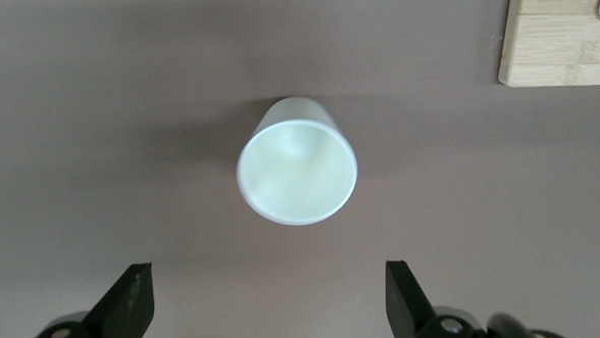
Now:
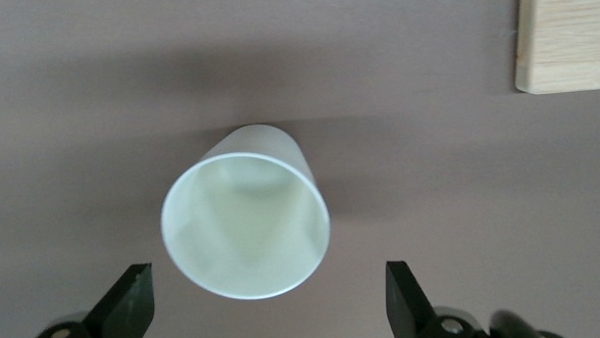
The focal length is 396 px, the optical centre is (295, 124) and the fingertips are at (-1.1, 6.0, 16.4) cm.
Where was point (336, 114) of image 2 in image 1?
[358, 91]
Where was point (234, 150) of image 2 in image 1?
[290, 118]
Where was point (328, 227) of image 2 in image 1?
[359, 176]
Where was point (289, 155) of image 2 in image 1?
[329, 123]
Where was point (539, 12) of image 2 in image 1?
[520, 26]
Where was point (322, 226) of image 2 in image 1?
[355, 176]
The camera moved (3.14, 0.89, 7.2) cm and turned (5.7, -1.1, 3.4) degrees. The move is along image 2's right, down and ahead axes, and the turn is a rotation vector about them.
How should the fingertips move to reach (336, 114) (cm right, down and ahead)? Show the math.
Same point in image 1: (358, 91)
Lens distortion: small
Corrected for the turn = (358, 91) rotated by (-5.7, 1.1, -3.4) degrees = (365, 127)
Shift in x = 365 - 336 = 29 px
Pixels from centre = 365 - 295 = 70 px
Depth = (focal length × move right - pixels from centre × move ahead) / shift = (396 × 3.14 - 70 × 7.2) / 29 = (1243.44 - 504) / 29 = 739.44 / 29 = 25.5 cm
Right of the camera = (x - centre x) × depth / focal length = (336 - 295) × 25.5 / 396 = 2.6 cm
Down from the camera = (y - centre y) × depth / focal length = (114 - 124) × 25.5 / 396 = -0.6 cm
Offset = (right, down, depth) - fingertips = (2.6, -0.6, 25.5) - (-1.1, 6.0, 16.4) = (3.7, -6.6, 9.1) cm
Between the fingers? no
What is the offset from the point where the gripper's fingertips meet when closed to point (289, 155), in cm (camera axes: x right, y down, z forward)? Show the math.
Same point in image 1: (329, 123)
Lens distortion: small
Corrected for the turn = (329, 123) rotated by (-5.7, 1.1, -3.4) degrees = (338, 160)
Shift in x = 338 - 289 = 49 px
Pixels from centre = 338 - 295 = 43 px
Depth = (focal length × move right - pixels from centre × move ahead) / shift = (396 × 3.14 - 43 × 7.2) / 49 = (1243.44 - 309.6) / 49 = 933.84 / 49 = 19.1 cm
Right of the camera = (x - centre x) × depth / focal length = (289 - 295) × 19.1 / 396 = -0.3 cm
Down from the camera = (y - centre y) × depth / focal length = (155 - 124) × 19.1 / 396 = 1.5 cm
Offset = (right, down, depth) - fingertips = (-0.3, 1.5, 19.1) - (-1.1, 6.0, 16.4) = (0.8, -4.5, 2.7) cm
Between the fingers? no
